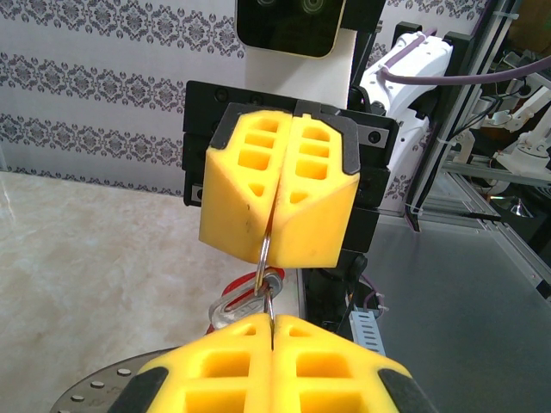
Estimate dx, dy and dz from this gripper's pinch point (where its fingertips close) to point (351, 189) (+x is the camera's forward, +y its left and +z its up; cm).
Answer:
(1.3, -2.5, 4.0)

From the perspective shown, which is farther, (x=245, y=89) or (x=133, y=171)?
(x=133, y=171)

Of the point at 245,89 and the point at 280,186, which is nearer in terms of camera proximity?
the point at 280,186

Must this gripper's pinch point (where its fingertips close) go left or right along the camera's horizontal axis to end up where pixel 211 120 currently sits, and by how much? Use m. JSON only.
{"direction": "left", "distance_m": 0.028}

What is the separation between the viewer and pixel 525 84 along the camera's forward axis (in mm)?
741

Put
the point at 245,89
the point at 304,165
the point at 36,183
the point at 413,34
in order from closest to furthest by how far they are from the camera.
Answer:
the point at 304,165 < the point at 245,89 < the point at 413,34 < the point at 36,183

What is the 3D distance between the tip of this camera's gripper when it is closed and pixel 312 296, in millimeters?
484

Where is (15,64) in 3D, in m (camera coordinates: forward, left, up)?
(0.695, 0.527, 0.302)

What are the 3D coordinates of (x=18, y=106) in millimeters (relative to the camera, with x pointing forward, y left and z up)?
(744, 558, 229)

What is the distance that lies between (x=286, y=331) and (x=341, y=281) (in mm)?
466

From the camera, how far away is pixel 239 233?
9.8 centimetres

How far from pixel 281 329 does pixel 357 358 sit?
20mm

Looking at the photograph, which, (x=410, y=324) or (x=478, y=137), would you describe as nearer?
(x=410, y=324)

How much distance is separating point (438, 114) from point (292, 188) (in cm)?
43.6

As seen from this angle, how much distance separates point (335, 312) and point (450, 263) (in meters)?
0.333

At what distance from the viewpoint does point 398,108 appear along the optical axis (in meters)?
0.357

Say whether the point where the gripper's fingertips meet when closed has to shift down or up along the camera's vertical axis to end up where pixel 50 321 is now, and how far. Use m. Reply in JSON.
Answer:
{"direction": "down", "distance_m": 0.123}

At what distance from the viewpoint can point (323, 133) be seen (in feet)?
0.416

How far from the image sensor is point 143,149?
79.0 centimetres

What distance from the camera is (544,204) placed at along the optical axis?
2.499 m

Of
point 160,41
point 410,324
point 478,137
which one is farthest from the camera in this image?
point 478,137

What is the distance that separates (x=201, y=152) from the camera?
0.165m

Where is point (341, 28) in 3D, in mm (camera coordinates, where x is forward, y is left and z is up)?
(141, -30, 76)

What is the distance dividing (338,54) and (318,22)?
2.0 centimetres

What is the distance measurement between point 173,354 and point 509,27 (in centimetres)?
79.2

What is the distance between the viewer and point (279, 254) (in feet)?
0.307

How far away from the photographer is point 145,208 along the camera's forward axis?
718 mm
